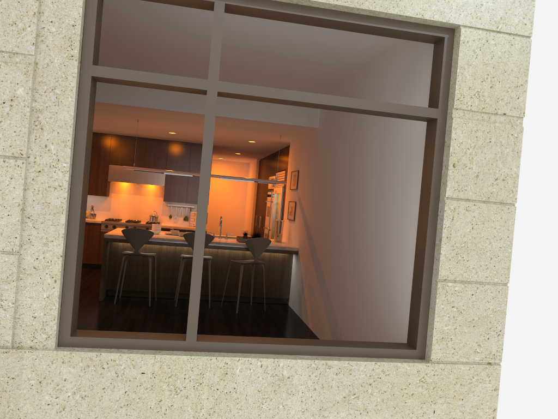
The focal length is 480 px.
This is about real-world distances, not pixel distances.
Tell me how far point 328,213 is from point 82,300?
11.6 ft

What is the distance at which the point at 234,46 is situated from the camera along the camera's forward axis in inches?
182

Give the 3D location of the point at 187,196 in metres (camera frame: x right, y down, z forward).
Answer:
(-1.83, -0.26, 9.68)

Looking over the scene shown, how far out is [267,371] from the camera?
2.96 meters

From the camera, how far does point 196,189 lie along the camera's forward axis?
971 cm

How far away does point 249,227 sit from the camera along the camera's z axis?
12.5 metres

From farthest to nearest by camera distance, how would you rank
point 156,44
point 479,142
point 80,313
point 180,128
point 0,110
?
point 180,128, point 80,313, point 156,44, point 479,142, point 0,110

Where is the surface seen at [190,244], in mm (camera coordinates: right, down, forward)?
(-1214, 475, 6627)

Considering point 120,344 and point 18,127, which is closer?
point 18,127

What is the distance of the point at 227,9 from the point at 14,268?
6.54 feet

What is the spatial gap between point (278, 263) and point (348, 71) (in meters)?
3.24

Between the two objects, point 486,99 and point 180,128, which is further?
point 180,128

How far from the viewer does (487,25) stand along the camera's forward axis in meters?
3.15

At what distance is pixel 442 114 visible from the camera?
3.19 m

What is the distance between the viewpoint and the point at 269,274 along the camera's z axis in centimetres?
730

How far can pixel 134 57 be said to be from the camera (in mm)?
5300

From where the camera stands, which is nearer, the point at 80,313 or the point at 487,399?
the point at 487,399

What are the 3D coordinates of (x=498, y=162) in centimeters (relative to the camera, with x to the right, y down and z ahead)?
(145, -31, 319)

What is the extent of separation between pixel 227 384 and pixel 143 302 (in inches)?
162

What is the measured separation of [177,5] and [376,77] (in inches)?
85.1

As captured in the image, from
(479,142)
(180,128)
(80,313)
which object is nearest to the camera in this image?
(479,142)

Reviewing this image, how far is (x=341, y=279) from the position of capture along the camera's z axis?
5.05 m

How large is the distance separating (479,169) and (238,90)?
1.65 metres
